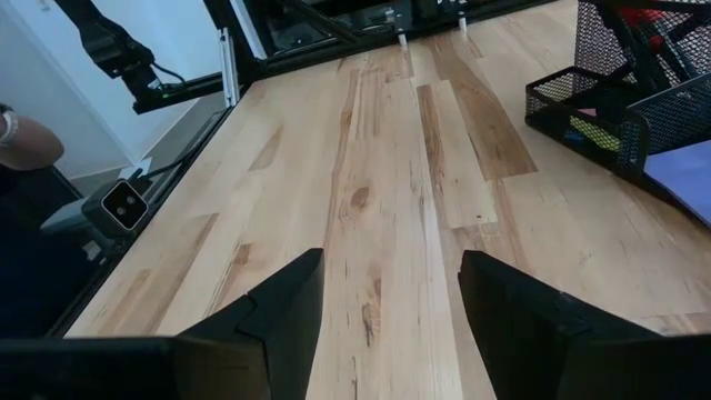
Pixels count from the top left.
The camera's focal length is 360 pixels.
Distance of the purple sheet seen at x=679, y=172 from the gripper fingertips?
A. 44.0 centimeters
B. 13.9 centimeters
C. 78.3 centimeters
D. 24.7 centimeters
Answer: D
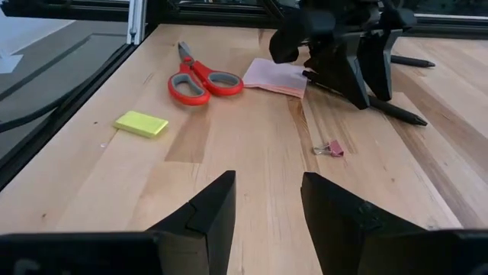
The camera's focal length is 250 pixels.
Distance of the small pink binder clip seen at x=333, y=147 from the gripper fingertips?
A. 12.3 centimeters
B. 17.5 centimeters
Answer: A
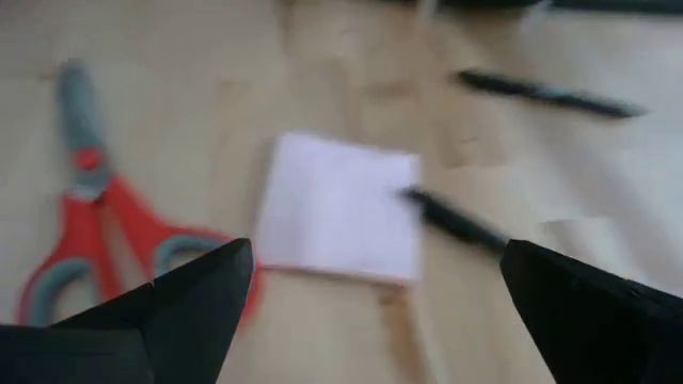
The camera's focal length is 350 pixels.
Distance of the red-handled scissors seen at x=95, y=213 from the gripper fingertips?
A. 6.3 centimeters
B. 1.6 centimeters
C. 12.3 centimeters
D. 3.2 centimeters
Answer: C
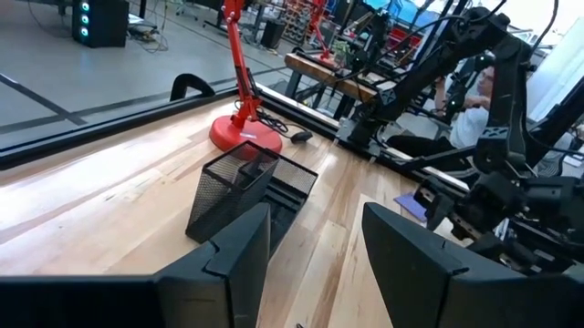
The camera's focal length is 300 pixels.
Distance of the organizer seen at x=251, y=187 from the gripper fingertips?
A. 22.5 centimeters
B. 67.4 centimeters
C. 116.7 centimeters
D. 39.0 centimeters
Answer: A
